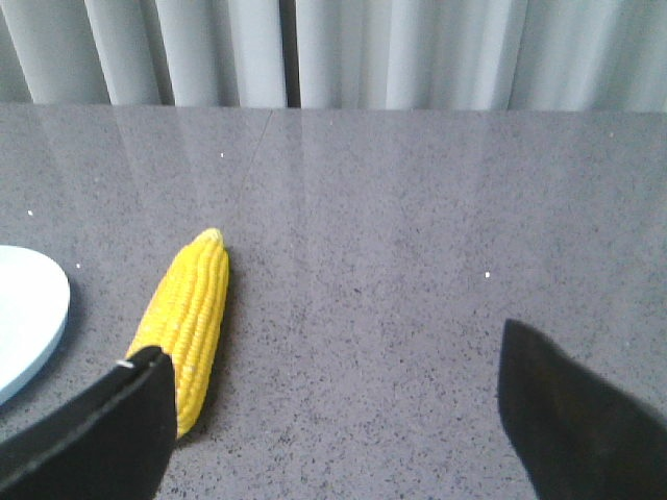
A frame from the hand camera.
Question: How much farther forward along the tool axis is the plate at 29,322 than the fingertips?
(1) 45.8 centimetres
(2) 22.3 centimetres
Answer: 2

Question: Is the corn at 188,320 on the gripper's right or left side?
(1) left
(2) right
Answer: 1

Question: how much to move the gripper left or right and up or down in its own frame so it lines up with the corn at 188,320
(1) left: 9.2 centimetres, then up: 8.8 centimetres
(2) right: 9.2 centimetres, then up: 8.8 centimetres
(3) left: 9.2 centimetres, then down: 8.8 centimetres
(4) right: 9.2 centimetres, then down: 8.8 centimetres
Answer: 3

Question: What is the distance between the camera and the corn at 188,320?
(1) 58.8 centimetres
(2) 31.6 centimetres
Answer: 2

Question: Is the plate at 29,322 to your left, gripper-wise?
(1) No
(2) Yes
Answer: 2

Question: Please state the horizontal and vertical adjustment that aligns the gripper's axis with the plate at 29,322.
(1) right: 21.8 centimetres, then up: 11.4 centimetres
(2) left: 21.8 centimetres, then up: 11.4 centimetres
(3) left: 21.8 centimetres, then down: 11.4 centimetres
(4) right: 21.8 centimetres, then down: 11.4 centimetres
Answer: 3

